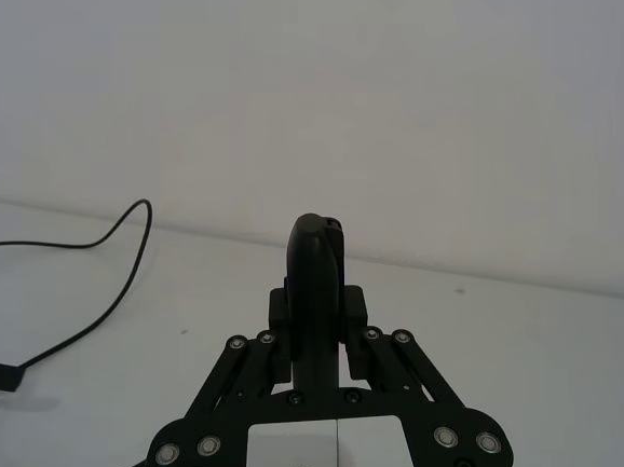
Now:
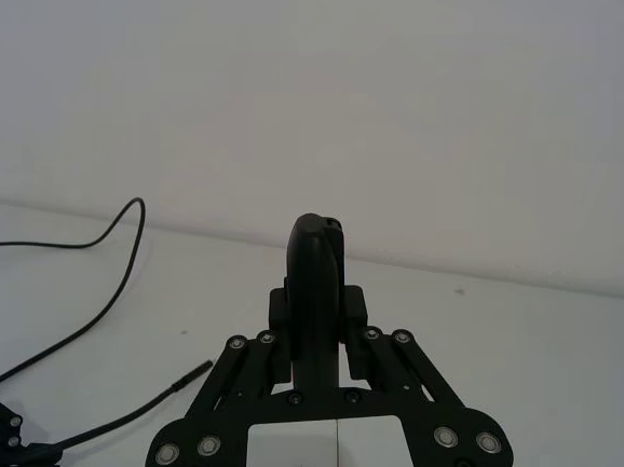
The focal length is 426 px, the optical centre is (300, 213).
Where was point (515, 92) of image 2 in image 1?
[516, 92]
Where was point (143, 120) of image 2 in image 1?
[144, 120]
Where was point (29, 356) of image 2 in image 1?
[34, 357]
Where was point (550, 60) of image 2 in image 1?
[550, 61]
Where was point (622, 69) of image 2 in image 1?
[623, 70]
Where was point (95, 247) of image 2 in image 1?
[98, 247]
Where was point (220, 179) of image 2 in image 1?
[222, 179]
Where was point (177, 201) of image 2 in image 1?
[179, 201]
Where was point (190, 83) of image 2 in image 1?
[191, 84]
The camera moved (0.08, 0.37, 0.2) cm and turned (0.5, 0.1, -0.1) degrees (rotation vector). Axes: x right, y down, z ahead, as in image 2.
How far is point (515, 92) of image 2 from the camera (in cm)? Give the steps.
Same point in image 1: (516, 92)
Lens distortion: small
With the camera's turn undone = (516, 92) rotated by (-0.5, -0.1, 0.1) degrees = (515, 96)
Disparity in y = 96 − 92 = 4 px, too small to triangulate
Estimated depth ≈ 37.3 cm
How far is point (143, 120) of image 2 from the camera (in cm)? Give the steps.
Same point in image 1: (144, 120)
Lens distortion: small
With the camera's turn undone = (144, 120) rotated by (-0.5, -0.1, 0.1) degrees = (144, 124)
Disparity in y = 124 − 120 = 4 px, too small to triangulate
Estimated depth ≈ 49.4 cm
